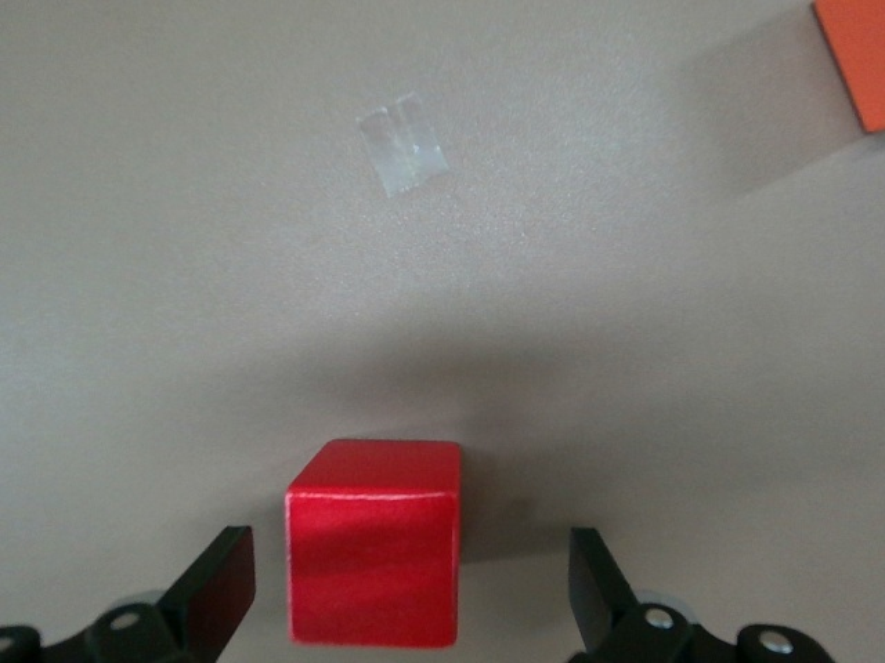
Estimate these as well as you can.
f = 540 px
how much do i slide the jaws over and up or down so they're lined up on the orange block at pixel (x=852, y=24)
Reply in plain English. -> Adjust 0.139 m right and 0.161 m up.
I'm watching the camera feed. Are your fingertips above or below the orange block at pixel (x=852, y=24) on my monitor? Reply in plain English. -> In the image, the fingertips are below the orange block at pixel (x=852, y=24).
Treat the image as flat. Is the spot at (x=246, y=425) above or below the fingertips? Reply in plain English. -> In the image, the spot at (x=246, y=425) is above the fingertips.
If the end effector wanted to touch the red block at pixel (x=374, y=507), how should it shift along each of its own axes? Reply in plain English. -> 0.010 m left, 0.017 m up and 0.016 m back in the gripper frame.
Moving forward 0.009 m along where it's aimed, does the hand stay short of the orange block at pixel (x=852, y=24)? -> yep
